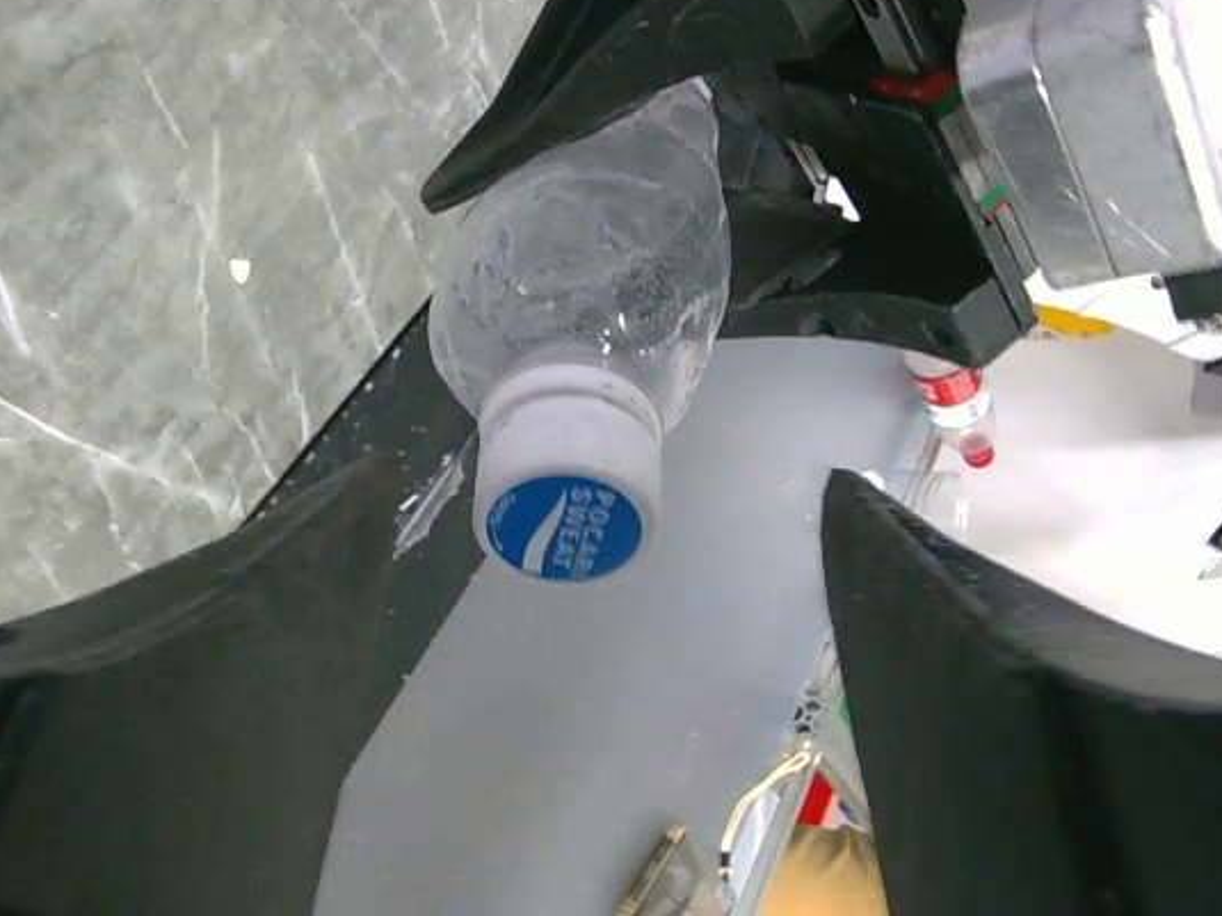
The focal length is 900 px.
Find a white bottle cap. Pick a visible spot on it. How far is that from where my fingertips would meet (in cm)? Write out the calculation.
Where the fingertips would meet: pixel (610, 479), depth: about 14.9 cm
White bottle cap: pixel (569, 469), depth: about 13.3 cm
Ahead = object depth - fingertip depth = 13.3 - 14.9 = -1.6 cm
Right of the fingertips: about -0.5 cm
Down from the fingertips: about -0.3 cm
Straight-line distance = sqrt(ahead^2 + right^2 + down^2) = sqrt((-1.6)^2 + (-0.5)^2 + (-0.3)^2) = 1.7 cm
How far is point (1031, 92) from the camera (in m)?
0.10
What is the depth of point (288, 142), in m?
0.37
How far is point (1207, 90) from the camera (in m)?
0.10
